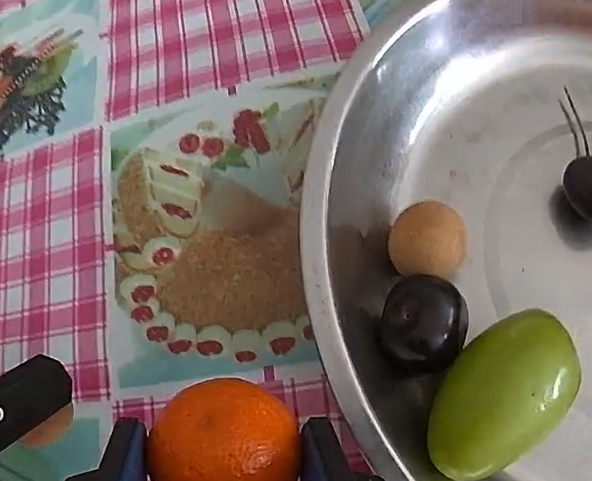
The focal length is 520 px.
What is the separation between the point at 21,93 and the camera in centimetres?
25.0

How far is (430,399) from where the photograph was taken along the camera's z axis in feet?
0.506

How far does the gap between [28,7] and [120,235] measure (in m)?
0.192

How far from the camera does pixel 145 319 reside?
0.189 metres

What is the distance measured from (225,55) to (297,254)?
10.5 cm

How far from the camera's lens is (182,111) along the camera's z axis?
21.9 centimetres

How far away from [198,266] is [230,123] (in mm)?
63

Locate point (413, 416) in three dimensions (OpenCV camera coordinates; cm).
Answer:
(3.7, 5.2, 14.7)

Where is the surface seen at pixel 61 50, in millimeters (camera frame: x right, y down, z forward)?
(-126, -110, 254)

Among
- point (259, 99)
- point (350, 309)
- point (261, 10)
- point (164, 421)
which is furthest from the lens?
point (261, 10)

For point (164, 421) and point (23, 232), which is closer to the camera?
point (164, 421)

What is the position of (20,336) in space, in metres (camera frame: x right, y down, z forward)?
(-0.118, 0.040, 0.196)

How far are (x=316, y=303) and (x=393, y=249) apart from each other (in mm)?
36

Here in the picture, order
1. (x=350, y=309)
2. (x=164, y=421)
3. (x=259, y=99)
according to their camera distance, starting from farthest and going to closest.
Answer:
(x=259, y=99) → (x=350, y=309) → (x=164, y=421)

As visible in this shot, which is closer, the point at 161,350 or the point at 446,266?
the point at 446,266

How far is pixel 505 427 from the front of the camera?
0.413 ft

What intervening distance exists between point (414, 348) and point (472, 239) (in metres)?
0.053

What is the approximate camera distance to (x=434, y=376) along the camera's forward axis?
6.19 inches

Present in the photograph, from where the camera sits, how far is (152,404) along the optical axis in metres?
0.177

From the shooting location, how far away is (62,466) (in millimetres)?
172

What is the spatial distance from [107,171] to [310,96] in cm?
9.4

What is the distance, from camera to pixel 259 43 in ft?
0.746
